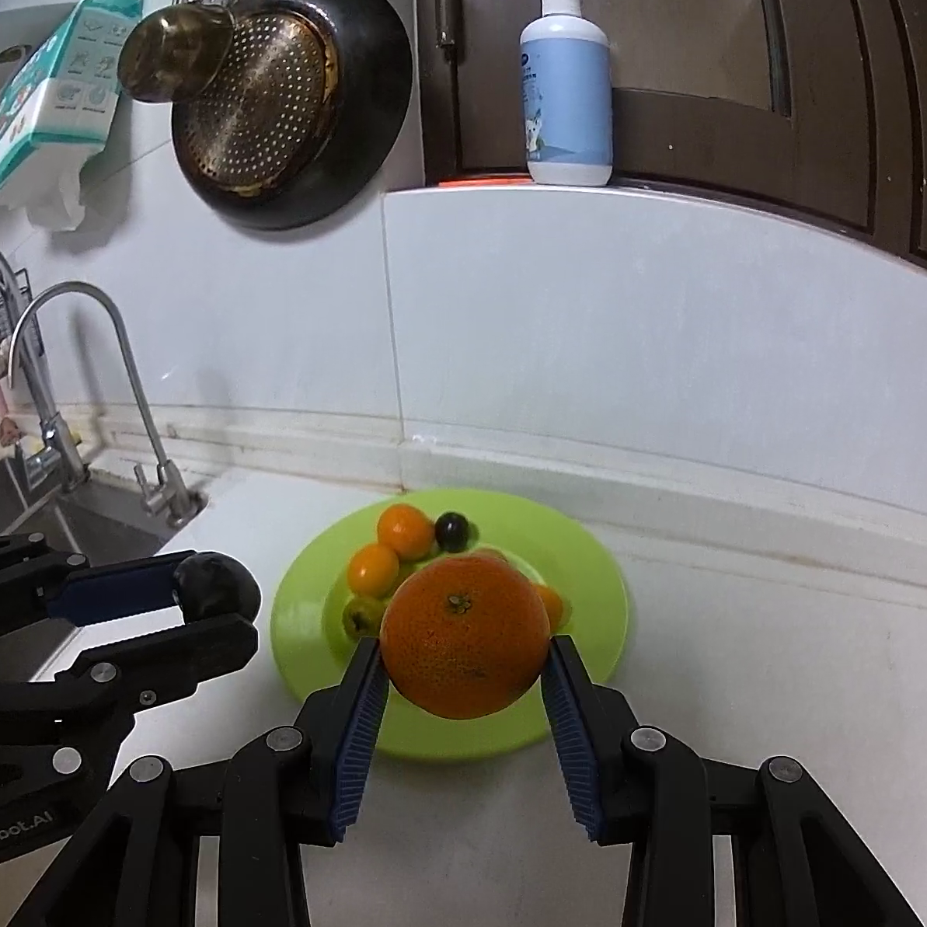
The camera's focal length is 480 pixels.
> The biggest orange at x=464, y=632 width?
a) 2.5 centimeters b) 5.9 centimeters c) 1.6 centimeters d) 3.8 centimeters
d) 3.8 centimeters
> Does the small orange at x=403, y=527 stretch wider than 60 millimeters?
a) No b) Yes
a) No
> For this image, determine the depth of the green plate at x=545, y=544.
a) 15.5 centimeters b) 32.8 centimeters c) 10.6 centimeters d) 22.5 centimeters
b) 32.8 centimeters
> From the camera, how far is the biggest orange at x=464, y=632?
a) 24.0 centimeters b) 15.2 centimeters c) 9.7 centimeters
c) 9.7 centimeters
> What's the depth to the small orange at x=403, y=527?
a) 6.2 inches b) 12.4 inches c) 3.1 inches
b) 12.4 inches
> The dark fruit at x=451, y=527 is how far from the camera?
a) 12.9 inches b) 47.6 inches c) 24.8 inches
a) 12.9 inches
